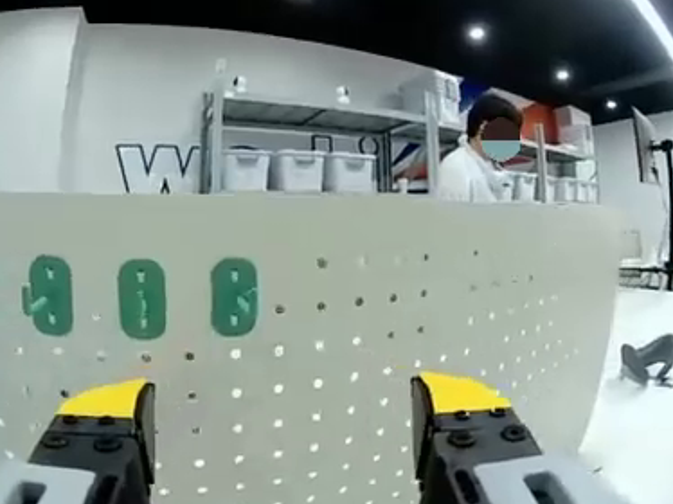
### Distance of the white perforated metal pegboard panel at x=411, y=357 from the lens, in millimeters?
262 mm.

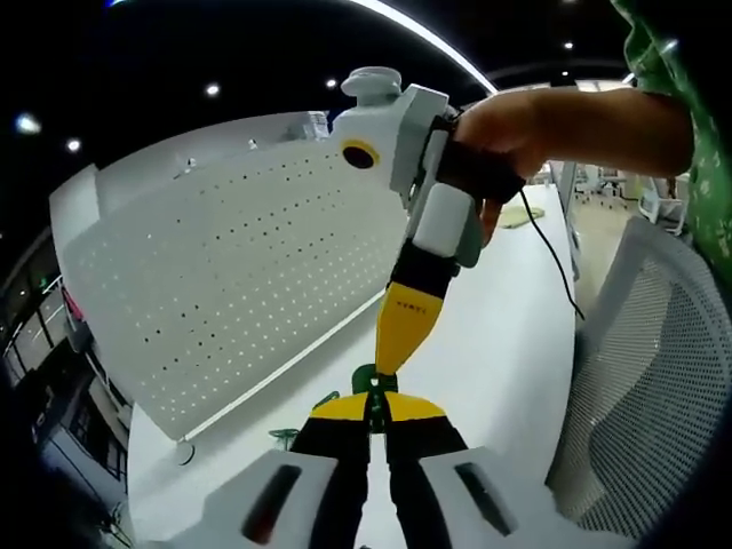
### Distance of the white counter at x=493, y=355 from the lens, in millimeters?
281 mm.

